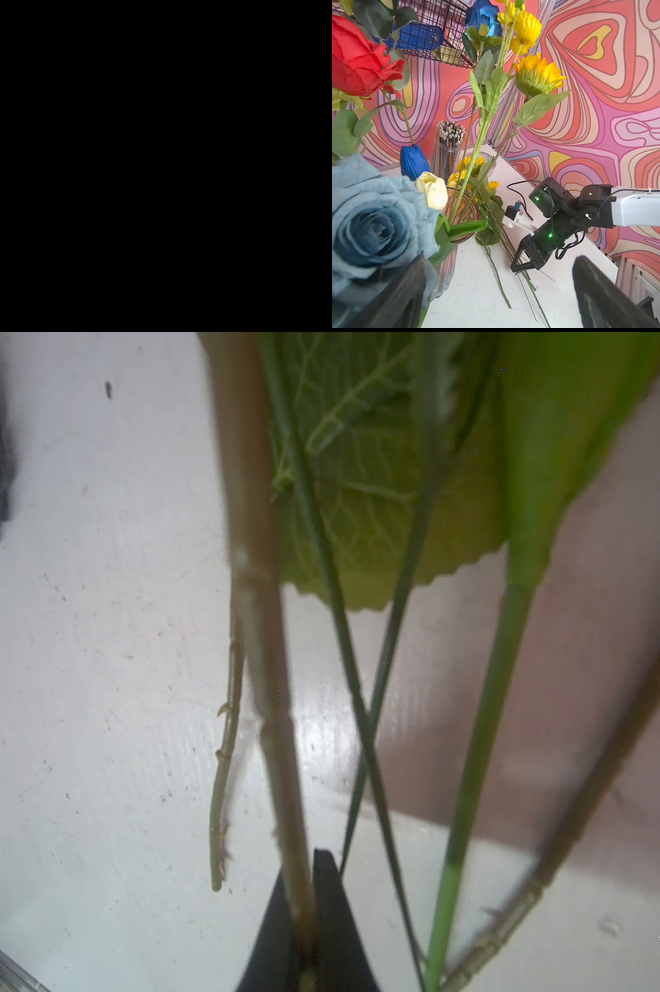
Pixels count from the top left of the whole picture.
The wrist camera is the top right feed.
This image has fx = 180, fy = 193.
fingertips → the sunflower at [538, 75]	25 centimeters.
